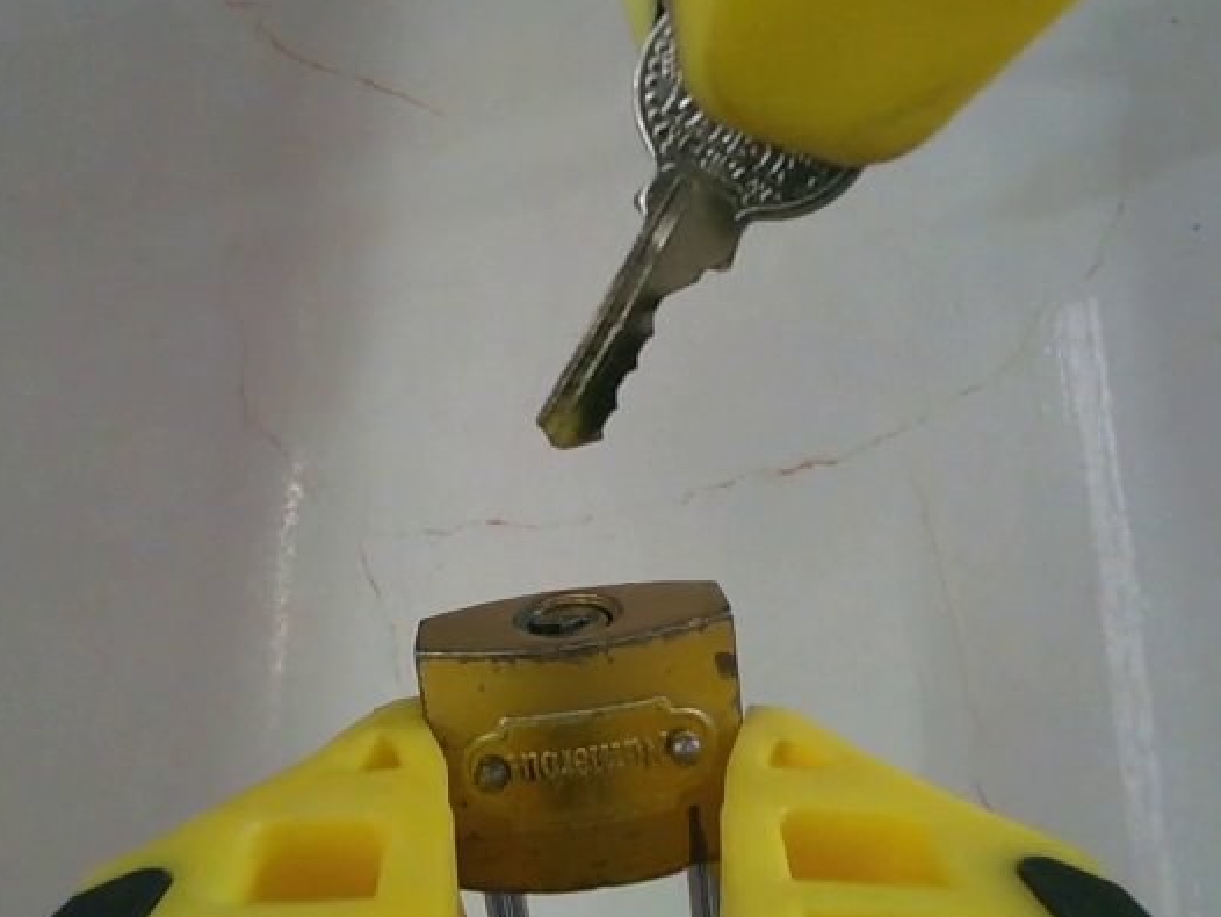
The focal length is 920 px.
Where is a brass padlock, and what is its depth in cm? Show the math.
Position in the image: (581, 709)
Edge pixels: (568, 593), (605, 886)
Size in pixels = √((605 - 568)² + (886 - 593)²) = 295 px
Actual size ≈ 2.7 cm
Distance from the camera = focal length × actual size / size in pixels = 920 × 2.7 / 295 = 8.4 cm
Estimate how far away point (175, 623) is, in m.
0.23
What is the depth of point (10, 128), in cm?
29.0
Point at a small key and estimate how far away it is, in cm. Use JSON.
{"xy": [720, 182], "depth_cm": 6.0}
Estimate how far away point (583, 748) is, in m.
0.08
